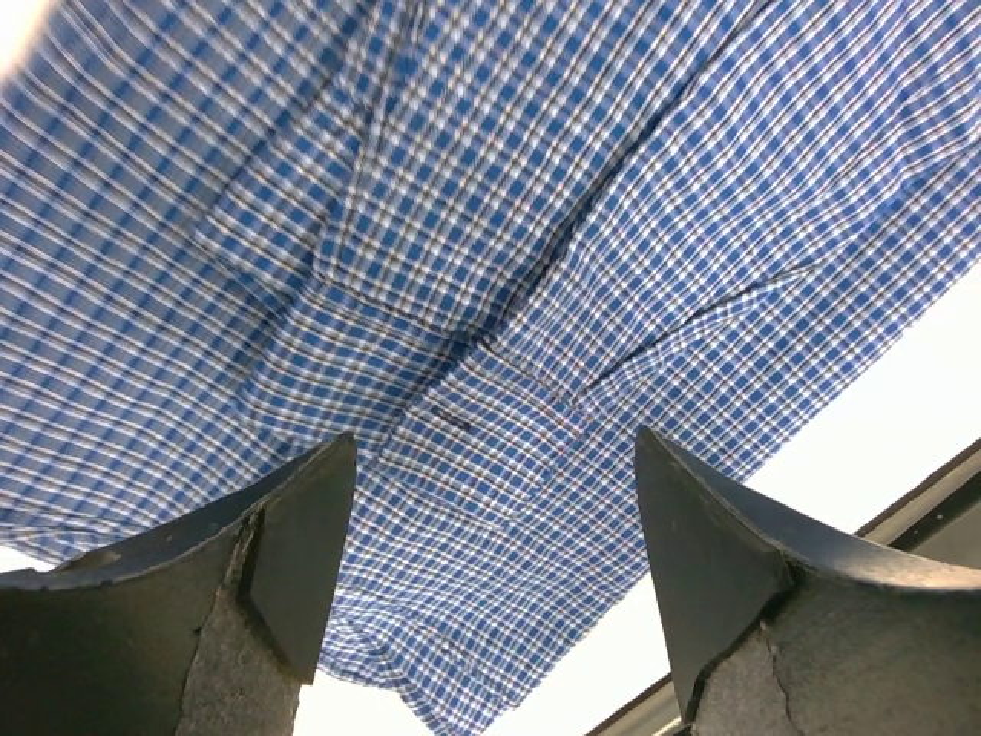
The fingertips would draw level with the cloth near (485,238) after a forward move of 5.4 cm.
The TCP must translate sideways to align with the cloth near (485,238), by 0.2 cm left.
